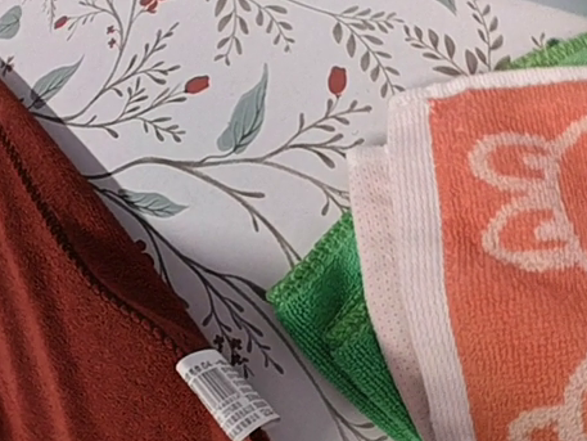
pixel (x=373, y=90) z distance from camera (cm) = 14
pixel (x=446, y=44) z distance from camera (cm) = 13
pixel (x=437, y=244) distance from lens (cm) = 11
